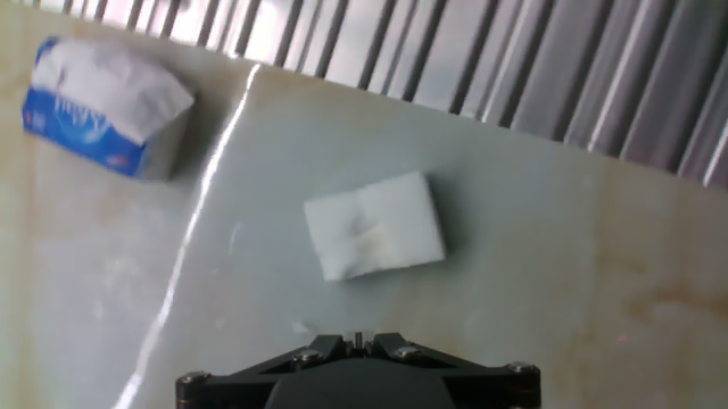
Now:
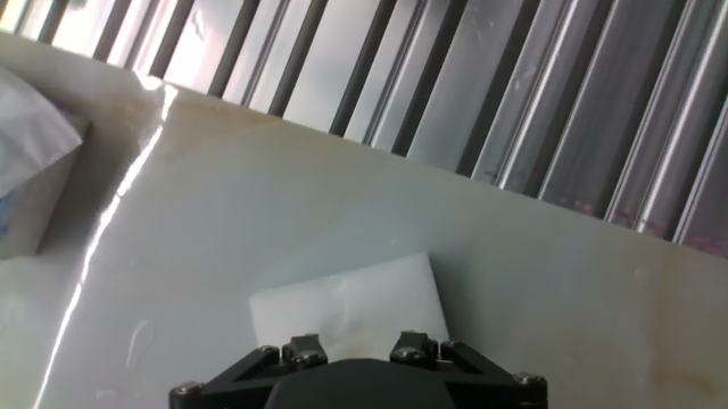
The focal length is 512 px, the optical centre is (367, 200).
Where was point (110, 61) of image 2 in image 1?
[209, 44]
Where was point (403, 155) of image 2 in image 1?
[410, 100]
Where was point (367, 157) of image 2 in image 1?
[384, 104]
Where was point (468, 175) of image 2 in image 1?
[457, 112]
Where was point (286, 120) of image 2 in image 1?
[327, 80]
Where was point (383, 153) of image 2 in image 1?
[396, 101]
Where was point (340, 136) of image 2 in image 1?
[365, 89]
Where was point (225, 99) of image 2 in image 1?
[286, 68]
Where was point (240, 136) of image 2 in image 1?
[296, 94]
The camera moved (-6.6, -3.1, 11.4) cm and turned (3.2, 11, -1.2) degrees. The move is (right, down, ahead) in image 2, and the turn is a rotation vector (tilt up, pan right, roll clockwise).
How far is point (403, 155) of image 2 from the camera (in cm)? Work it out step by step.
In image 1: (410, 100)
Lens distortion: small
With the camera's turn undone = (410, 100) rotated by (-3.2, -11, 1.2) degrees = (313, 129)
Parallax in x = 313 - 403 = -90 px
Pixels from centre = 313 - 367 = -54 px
Depth = (focal length · move right - pixels from centre · move ahead) / parallax = (512 · (-6.6) - (-54) · 11.4) / (-90) = (-3379.2 - (-615.6)) / (-90) = -2763.6 / (-90) = 30.7 cm
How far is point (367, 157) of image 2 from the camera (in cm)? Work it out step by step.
In image 1: (384, 104)
Lens distortion: small
With the camera's turn undone = (384, 104) rotated by (-3.2, -11, 1.2) degrees = (287, 132)
Parallax in x = 287 - 367 = -80 px
Pixels from centre = 287 - 367 = -80 px
Depth = (focal length · move right - pixels from centre · move ahead) / parallax = (512 · (-6.6) - (-80) · 11.4) / (-80) = (-3379.2 - (-912)) / (-80) = -2467.2 / (-80) = 30.8 cm
